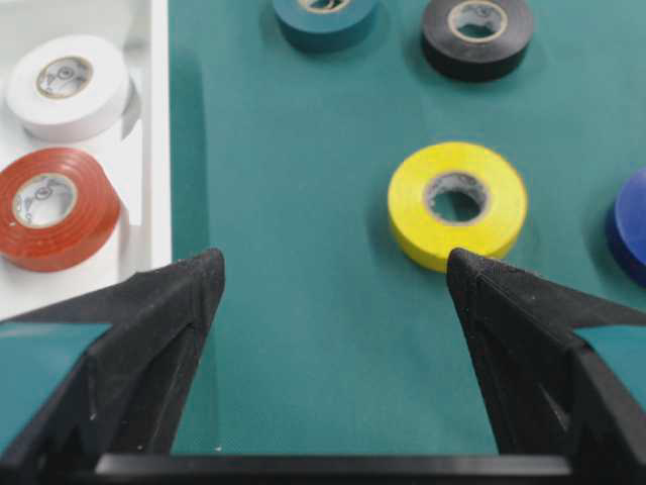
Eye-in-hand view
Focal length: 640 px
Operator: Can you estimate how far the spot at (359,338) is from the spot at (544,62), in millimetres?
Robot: About 221 mm
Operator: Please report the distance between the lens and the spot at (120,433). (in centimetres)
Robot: About 12.6 cm
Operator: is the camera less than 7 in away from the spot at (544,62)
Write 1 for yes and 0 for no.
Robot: 0
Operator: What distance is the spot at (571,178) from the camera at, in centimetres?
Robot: About 37.1 cm
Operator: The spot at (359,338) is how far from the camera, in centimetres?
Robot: About 33.5 cm
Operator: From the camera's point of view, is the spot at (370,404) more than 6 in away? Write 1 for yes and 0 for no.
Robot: 1
